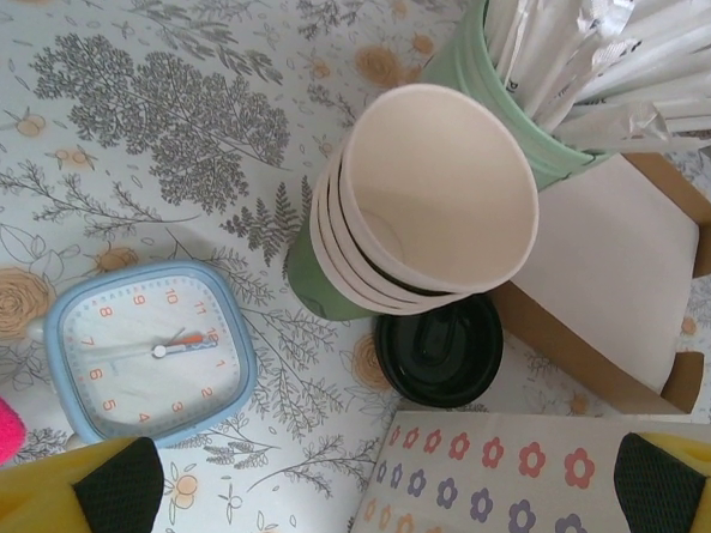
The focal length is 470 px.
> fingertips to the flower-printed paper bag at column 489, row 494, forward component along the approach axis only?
Roughly 7.4 cm.
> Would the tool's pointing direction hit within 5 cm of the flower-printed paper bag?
No.
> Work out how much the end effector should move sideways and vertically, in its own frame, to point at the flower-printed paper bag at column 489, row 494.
Right by 4.7 cm / down by 9.9 cm.
